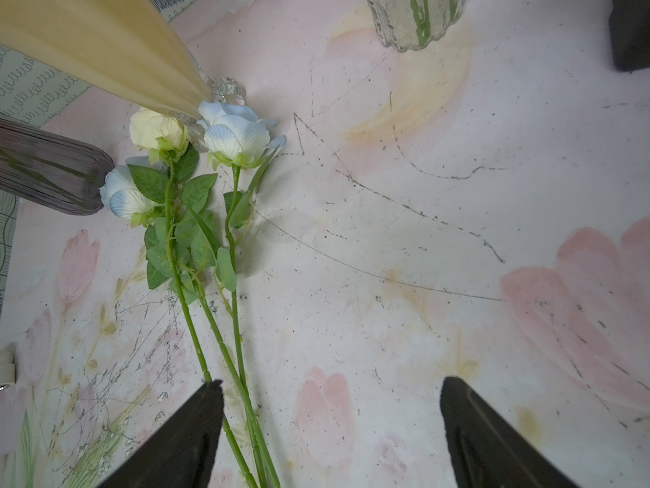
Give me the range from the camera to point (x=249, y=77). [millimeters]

About 334mm.

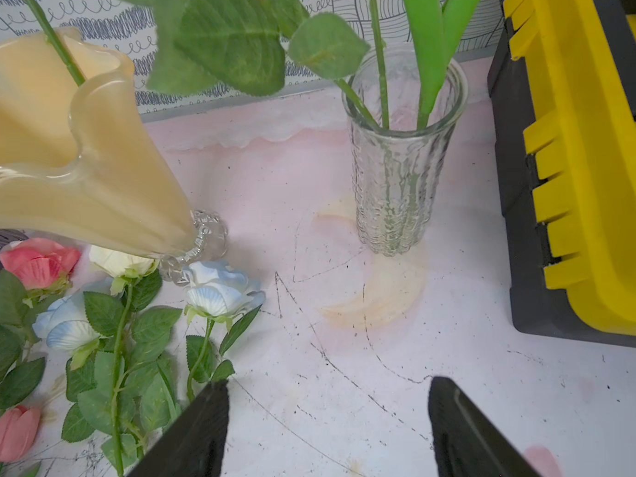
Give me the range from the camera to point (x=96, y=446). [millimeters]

About 330mm.

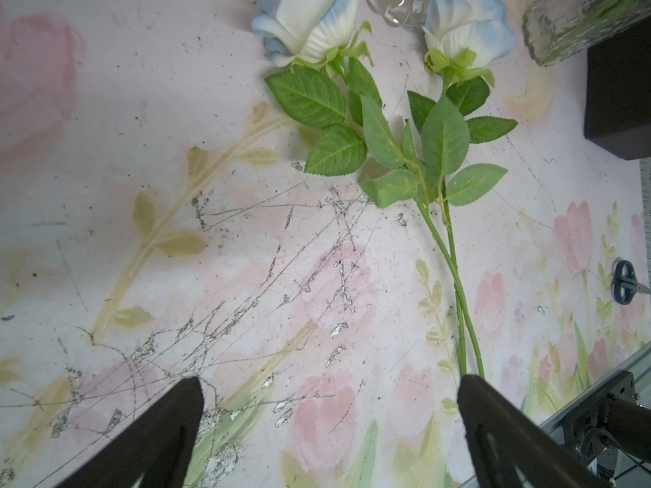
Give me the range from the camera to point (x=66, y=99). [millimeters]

About 157mm.

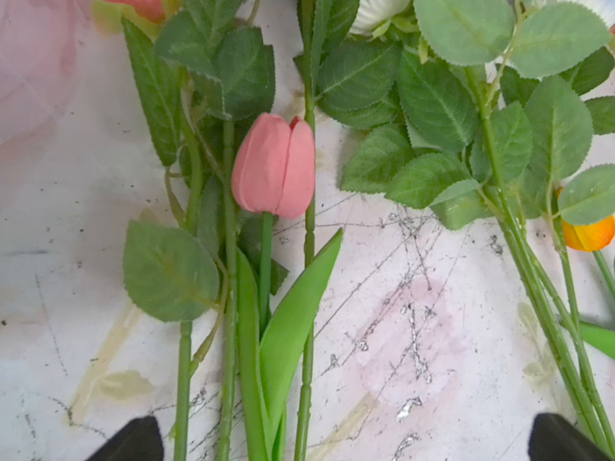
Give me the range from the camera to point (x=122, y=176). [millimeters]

About 191mm.

